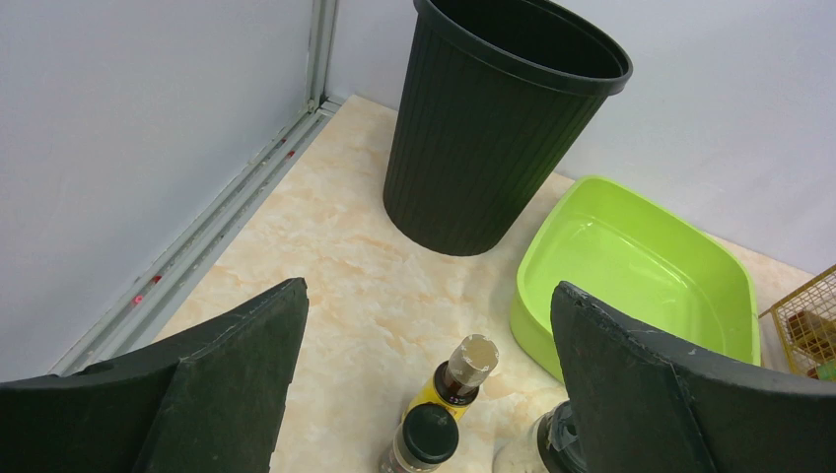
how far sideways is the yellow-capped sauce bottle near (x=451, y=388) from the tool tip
right: 19 mm
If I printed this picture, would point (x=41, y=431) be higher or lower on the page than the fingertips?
lower
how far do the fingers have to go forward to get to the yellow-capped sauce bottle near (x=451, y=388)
33 mm
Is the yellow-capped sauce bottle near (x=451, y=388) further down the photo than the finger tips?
yes
